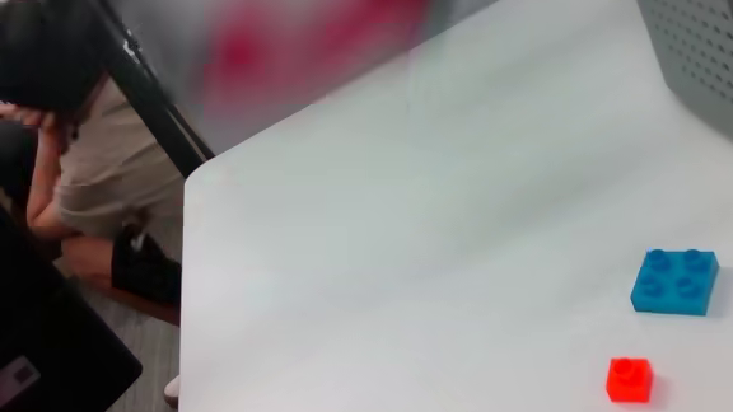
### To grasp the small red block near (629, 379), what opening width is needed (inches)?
0.7

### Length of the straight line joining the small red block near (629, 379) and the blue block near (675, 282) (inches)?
2.1

